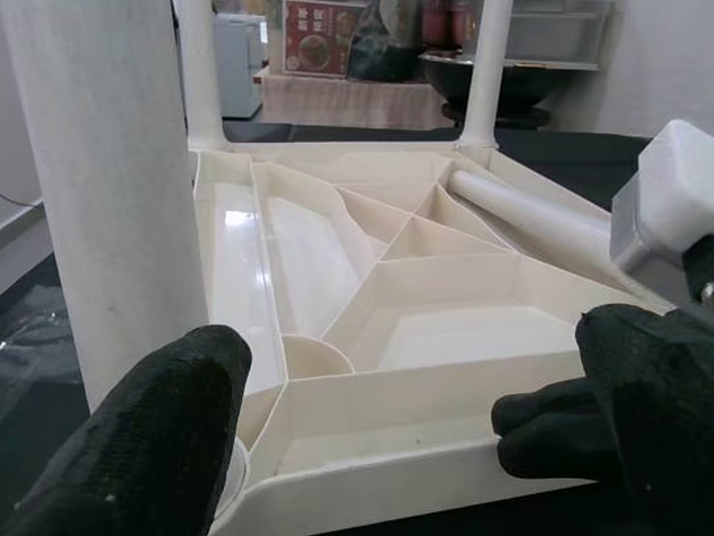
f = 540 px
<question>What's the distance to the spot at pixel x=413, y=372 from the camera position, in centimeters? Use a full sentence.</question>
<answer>In this image, the depth of the spot at pixel x=413, y=372 is roughly 21.9 centimeters.</answer>
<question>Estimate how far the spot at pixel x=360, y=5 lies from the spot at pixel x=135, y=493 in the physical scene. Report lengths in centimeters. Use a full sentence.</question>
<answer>Between the spot at pixel x=135, y=493 and the spot at pixel x=360, y=5, the distance is 145.4 centimeters.</answer>
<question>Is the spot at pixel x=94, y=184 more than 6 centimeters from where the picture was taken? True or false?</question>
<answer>True.</answer>
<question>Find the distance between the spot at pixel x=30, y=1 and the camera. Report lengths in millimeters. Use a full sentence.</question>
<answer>From the lens, the spot at pixel x=30, y=1 is about 115 millimeters away.</answer>
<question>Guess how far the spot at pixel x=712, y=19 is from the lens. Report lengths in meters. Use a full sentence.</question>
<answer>The camera sees the spot at pixel x=712, y=19 at a depth of 0.819 meters.</answer>
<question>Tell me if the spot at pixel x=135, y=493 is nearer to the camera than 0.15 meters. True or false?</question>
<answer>True.</answer>
